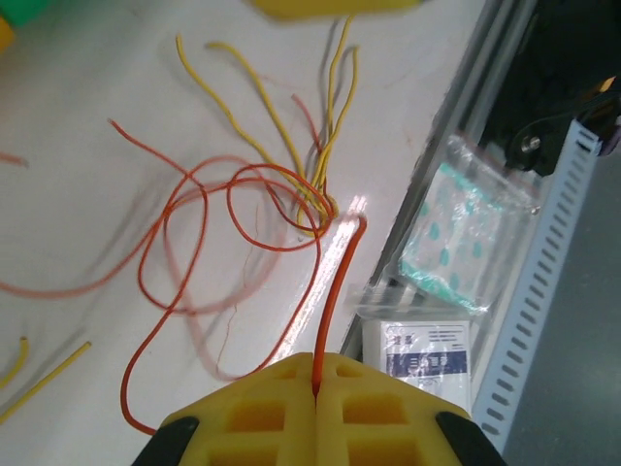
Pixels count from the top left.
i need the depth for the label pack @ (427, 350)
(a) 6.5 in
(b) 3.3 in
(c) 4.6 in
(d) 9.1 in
d
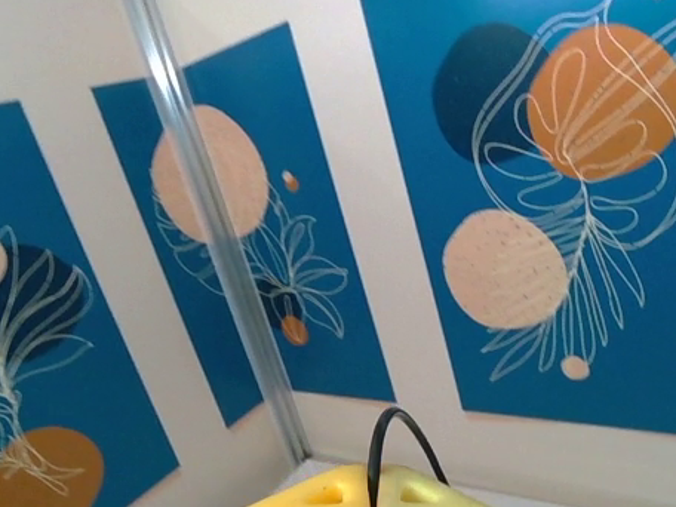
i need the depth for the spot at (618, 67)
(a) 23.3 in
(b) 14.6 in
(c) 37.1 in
a
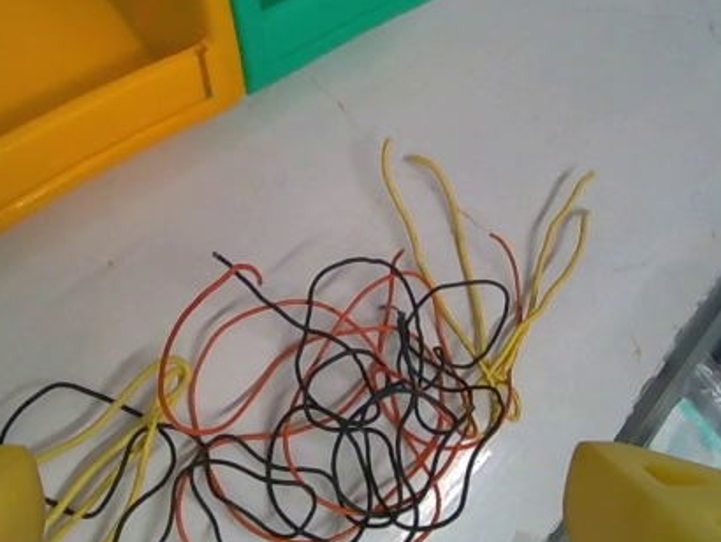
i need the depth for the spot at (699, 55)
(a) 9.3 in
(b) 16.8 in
b
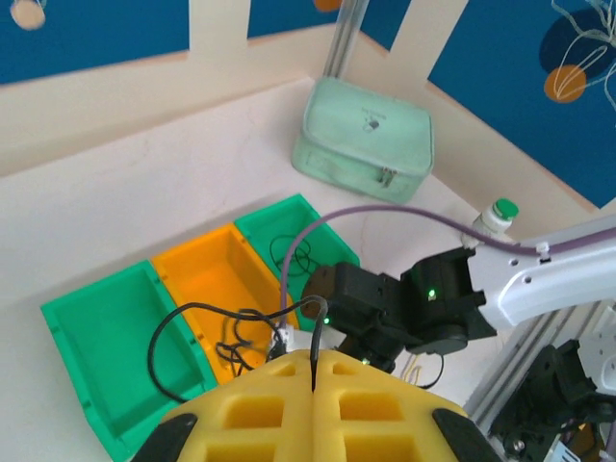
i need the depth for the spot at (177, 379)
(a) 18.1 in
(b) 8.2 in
a
